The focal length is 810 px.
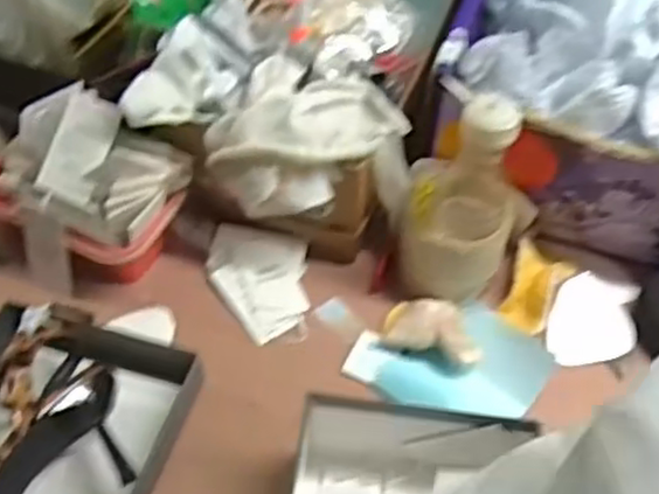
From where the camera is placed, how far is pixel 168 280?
68.4 cm

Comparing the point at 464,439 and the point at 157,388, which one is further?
the point at 157,388

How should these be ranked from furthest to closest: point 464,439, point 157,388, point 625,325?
point 625,325
point 157,388
point 464,439

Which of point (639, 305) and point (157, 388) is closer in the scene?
point (157, 388)

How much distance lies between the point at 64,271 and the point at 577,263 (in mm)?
431

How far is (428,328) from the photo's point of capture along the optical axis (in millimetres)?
628

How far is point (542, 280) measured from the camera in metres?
0.669

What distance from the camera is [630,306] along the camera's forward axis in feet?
2.170

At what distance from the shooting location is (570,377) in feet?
1.999

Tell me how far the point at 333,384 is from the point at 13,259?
28.6 cm

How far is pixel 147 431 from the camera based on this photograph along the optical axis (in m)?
0.565

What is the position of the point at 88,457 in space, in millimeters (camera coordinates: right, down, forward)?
(-170, 149, 568)

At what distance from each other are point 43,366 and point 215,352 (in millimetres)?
131

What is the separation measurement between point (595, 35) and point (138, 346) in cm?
42.5

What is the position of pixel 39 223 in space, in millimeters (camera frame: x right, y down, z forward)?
(-229, -18, 649)

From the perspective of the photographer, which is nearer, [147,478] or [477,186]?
[147,478]

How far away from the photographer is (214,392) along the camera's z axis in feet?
2.041

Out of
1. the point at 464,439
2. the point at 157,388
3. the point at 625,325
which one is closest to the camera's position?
the point at 464,439

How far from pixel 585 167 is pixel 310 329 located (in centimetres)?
25.5

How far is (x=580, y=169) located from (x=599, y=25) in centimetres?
11.4

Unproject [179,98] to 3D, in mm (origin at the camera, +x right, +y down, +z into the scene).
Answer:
(-117, -115, 645)

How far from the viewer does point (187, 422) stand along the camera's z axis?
60.2cm

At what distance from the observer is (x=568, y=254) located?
0.701 meters
